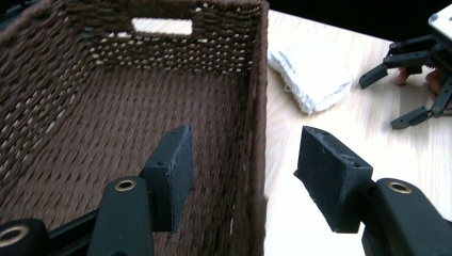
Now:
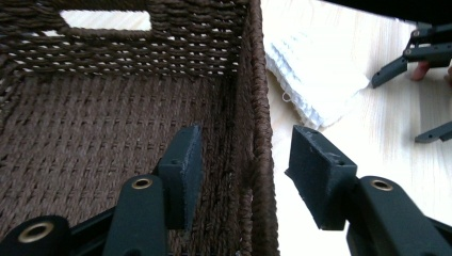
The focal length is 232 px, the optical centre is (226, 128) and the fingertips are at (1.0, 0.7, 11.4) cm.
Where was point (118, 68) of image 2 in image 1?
[163, 63]
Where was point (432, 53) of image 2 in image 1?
[405, 60]
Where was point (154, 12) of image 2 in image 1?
[195, 20]
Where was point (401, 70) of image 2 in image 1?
[383, 74]
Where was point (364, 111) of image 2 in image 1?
[352, 104]
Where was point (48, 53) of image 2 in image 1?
[117, 49]
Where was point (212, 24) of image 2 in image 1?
[235, 30]
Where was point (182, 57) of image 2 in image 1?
[211, 55]
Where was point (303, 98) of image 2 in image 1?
[300, 88]
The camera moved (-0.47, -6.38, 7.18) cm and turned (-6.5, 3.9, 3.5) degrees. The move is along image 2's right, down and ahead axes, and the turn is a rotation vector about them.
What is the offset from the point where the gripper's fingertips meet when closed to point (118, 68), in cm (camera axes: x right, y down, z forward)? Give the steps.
In image 1: (163, 63)
Lens distortion: small
Corrected for the turn = (163, 63) rotated by (6.5, -3.9, -3.5) degrees = (138, 37)
Disparity in y = 37 − 68 = -31 px
Pixels from centre = 37 − 128 = -91 px
Depth = (focal length × move down − pixels from centre × move ahead) / disparity = (232 × (-6.38) − (-91) × 7.18) / (-31) = (-1480.16 − (-653.38)) / (-31) = -826.78 / (-31) = 26.7 cm
Right of the camera = (x − centre x) × depth / focal length = (118 − 226) × 26.7 / 232 = -12.4 cm
Down from the camera = (y − centre y) × depth / focal length = (68 − 128) × 26.7 / 232 = -6.9 cm
From the fingertips = (right, down, depth) − fingertips = (-12.4, -6.9, 26.7) − (1.0, 0.7, 11.4) = (-13.4, -7.6, 15.3) cm
Between the fingers? no
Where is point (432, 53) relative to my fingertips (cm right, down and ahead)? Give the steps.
In image 1: (405, 60)
Lens distortion: small
Corrected for the turn = (405, 60) rotated by (6.5, -3.9, -3.5) degrees = (383, 24)
Disparity in x = 383 − 432 = -49 px
Pixels from centre = 383 − 226 = 157 px
Depth = (focal length × move right − pixels from centre × move ahead) / disparity = (232 × (-0.47) − 157 × 7.18) / (-49) = (-109.04 − 1127.26) / (-49) = -1236.3 / (-49) = 25.2 cm
Right of the camera ≈ 22.6 cm
Down from the camera ≈ -8.2 cm
From the fingertips = (right, down, depth) − fingertips = (22.6, -8.2, 25.2) − (1.0, 0.7, 11.4) = (21.6, -8.9, 13.8) cm
Between the fingers? no
